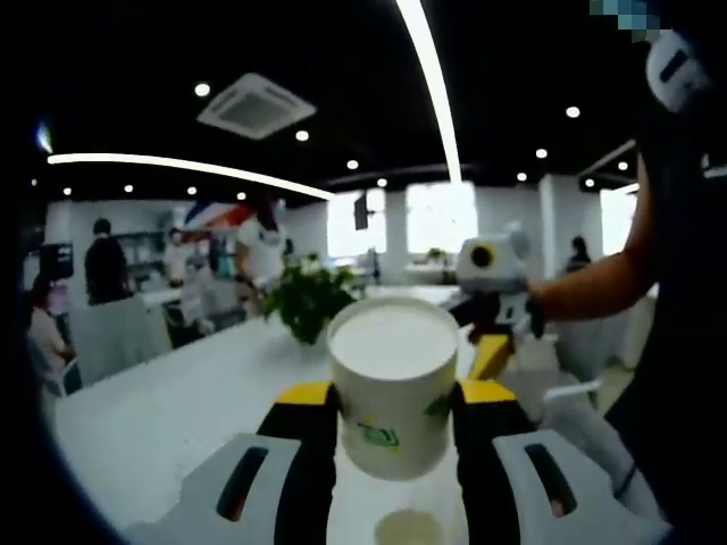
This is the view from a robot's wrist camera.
1. Does the white paper cup located at <392, 386> lie beyond 0.1 meters of the camera? Answer yes or no.
No
2. distance camera the point at <298, 111>
No need to be exact. Tell me briefly.
The z-distance from the camera to the point at <298, 111> is 1.8 meters.
3. The point at <425, 269> closer than 2 meters to the lens? Answer yes or no.
No
4. Tell me the distance from the viewpoint to the point at <324, 244>. No need to be exact. Tell me briefly.
The distance from the camera to the point at <324, 244> is 6.2 meters.
